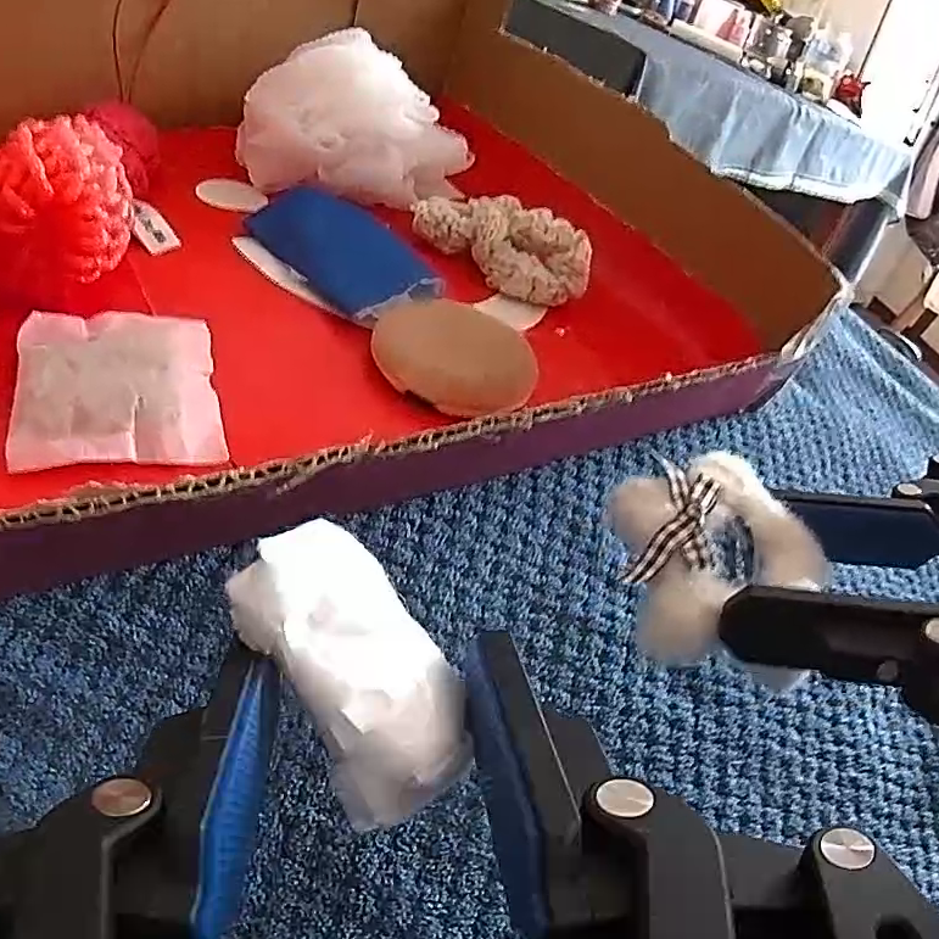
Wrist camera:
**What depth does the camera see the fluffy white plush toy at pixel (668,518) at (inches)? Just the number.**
6.3

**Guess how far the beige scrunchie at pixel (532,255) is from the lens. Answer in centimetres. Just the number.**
28.6

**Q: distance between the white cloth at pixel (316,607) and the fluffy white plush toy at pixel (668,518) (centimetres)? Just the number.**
9.0

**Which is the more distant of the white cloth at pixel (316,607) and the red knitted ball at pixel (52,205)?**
red knitted ball

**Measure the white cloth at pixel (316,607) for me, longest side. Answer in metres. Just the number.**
0.047

